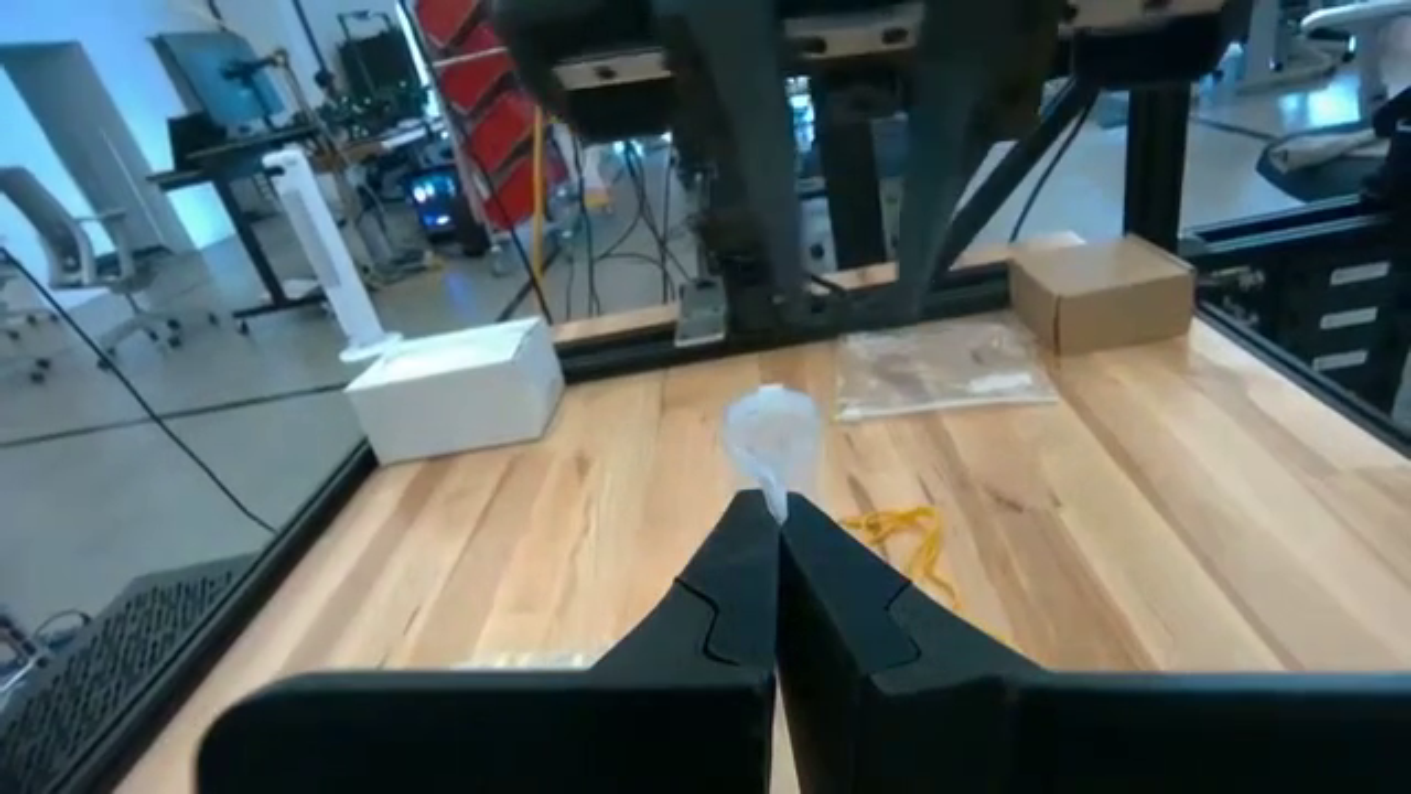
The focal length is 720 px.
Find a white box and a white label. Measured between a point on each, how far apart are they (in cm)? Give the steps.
White box: pixel (457, 393), depth ≈ 61.2 cm
White label: pixel (1363, 316), depth ≈ 64.1 cm
Gap in the image plane ≈ 81.3 cm
Depth gap = 64.1 - 61.2 = 2.9 cm
Straight-line distance = √(gap in the image plane² + depth gap²) = √(81.3² + 2.9²) = 81.4 cm
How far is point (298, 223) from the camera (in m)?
2.978
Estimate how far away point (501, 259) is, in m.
3.680
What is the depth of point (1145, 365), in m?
0.534
